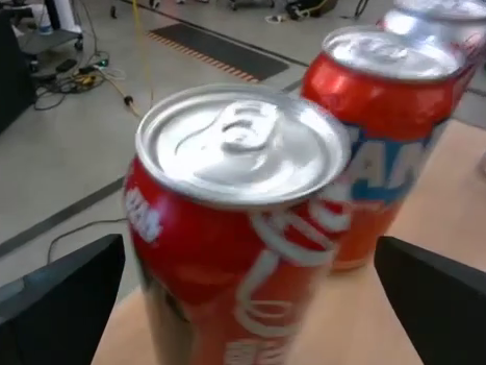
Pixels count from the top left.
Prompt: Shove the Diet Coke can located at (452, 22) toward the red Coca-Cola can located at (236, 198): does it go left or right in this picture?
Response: left

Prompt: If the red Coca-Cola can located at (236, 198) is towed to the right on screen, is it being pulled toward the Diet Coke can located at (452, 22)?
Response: yes

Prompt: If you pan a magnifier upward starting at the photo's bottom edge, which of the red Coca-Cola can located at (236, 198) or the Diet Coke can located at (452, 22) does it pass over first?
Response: the red Coca-Cola can

